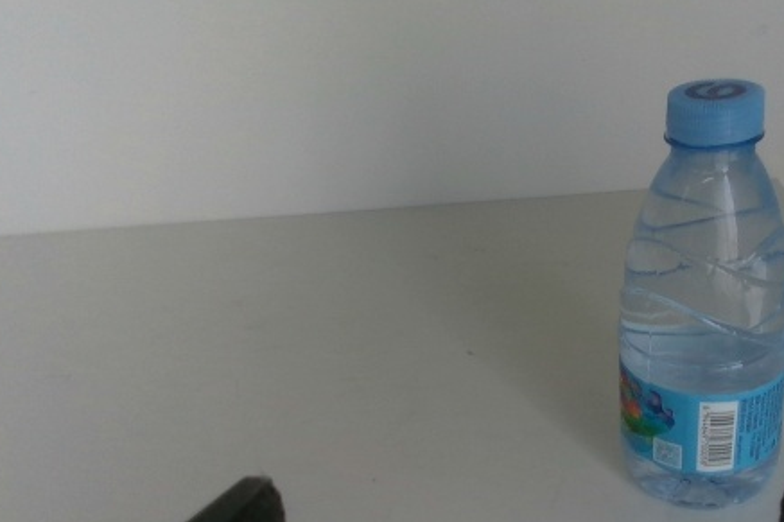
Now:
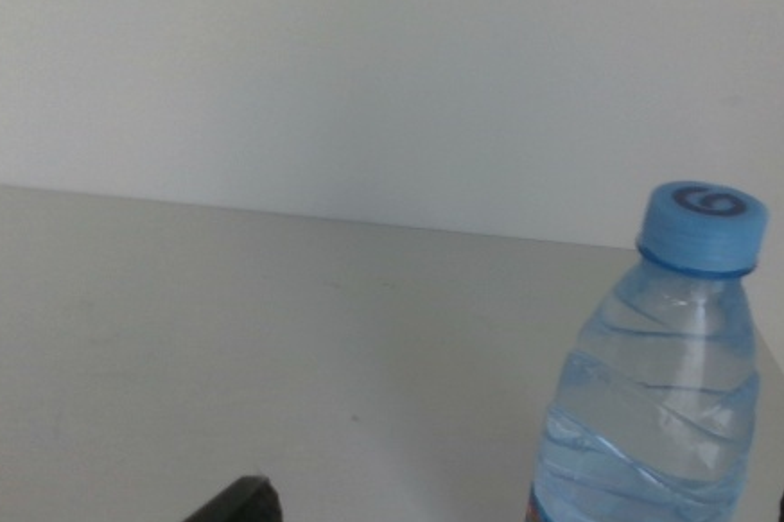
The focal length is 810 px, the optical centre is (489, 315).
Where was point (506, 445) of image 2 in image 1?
[601, 356]
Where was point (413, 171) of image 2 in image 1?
[486, 151]
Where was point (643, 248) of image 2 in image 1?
[670, 139]
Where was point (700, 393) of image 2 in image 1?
[738, 246]
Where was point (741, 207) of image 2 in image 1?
[742, 89]
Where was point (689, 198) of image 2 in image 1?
[699, 91]
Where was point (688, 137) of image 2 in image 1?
[728, 74]
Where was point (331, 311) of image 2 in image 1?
[435, 277]
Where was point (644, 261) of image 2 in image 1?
[673, 149]
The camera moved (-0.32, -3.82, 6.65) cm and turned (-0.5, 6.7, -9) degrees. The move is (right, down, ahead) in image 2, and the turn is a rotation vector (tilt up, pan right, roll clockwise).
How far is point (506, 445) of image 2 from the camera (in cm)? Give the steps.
In image 1: (601, 356)
Lens distortion: small
Without the rotation = (601, 356) rotated by (0.5, -6.7, 9) degrees = (499, 358)
Shift in y = 358 - 445 = -87 px
Pixels from centre = 358 - 315 = 43 px
Depth = (focal length × move down - pixels from centre × move ahead) / shift = (810 × (-3.82) - 43 × 6.65) / (-87) = (-3094.2 - 285.95) / (-87) = -3380.15 / (-87) = 38.9 cm
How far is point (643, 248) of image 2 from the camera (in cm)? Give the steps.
In image 1: (670, 139)
Lens distortion: small
Without the rotation = (670, 139) rotated by (0.5, -6.7, 9) degrees = (598, 158)
Shift in y = 158 - 248 = -90 px
Pixels from centre = 158 - 315 = -157 px
Depth = (focal length × move down - pixels from centre × move ahead) / shift = (810 × (-3.82) - (-157) × 6.65) / (-90) = (-3094.2 - (-1044.05)) / (-90) = -2050.15 / (-90) = 22.8 cm
